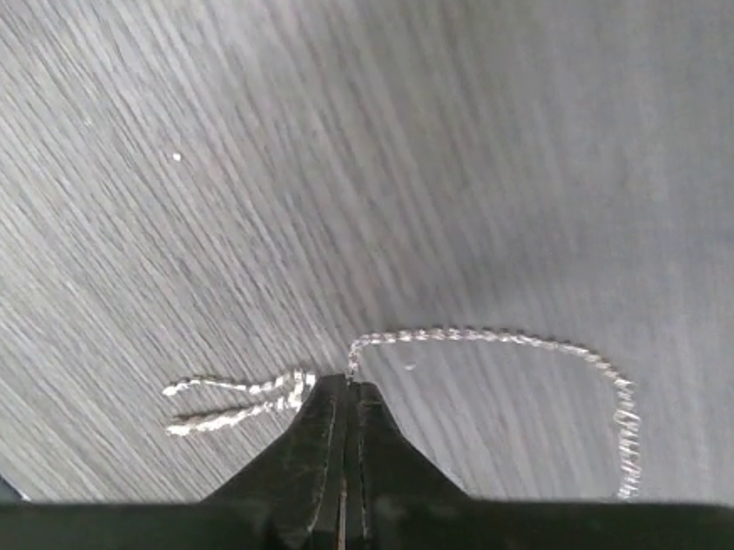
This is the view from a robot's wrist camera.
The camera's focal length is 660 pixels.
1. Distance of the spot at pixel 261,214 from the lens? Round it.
about 14 centimeters
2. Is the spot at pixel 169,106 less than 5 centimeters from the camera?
no
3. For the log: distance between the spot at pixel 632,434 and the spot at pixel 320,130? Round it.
about 12 centimeters
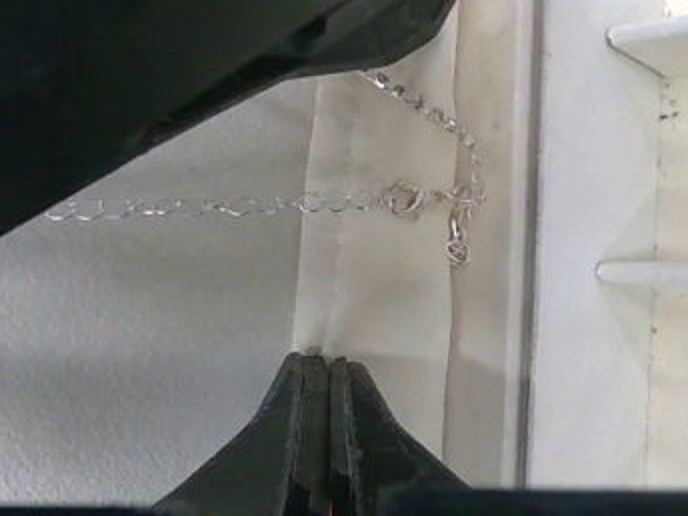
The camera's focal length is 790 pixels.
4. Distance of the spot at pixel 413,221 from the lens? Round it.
about 16 centimeters
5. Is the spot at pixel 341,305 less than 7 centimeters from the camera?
no
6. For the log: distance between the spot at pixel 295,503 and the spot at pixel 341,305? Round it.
about 8 centimeters
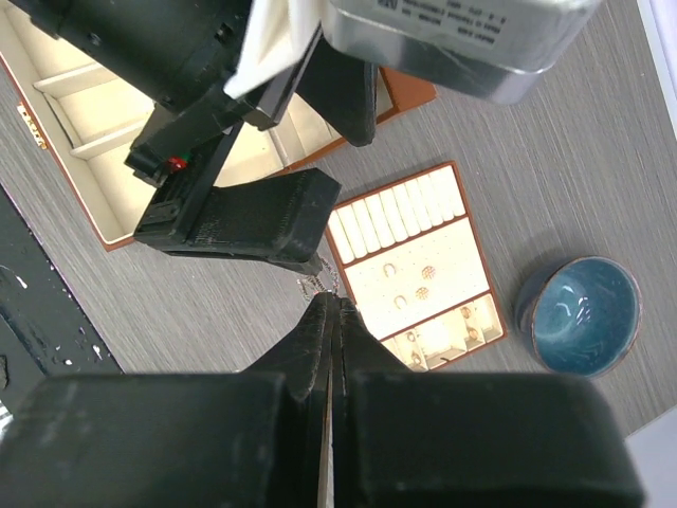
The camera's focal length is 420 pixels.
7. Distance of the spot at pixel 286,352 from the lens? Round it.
about 9 centimeters
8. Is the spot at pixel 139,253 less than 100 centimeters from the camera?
yes
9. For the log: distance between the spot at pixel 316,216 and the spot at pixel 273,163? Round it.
about 33 centimeters
